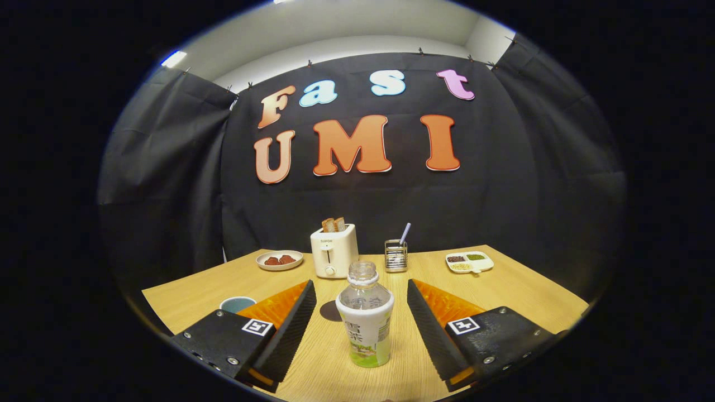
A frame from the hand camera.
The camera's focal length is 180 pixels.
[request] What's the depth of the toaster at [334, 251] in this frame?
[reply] 50.6 centimetres
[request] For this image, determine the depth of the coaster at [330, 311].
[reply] 32.9 centimetres
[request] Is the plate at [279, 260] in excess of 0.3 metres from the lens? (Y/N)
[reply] Y
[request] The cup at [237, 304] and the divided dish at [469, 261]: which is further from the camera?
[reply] The divided dish
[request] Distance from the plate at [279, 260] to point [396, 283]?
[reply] 43.7 centimetres
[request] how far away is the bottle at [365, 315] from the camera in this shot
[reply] 14.9 centimetres
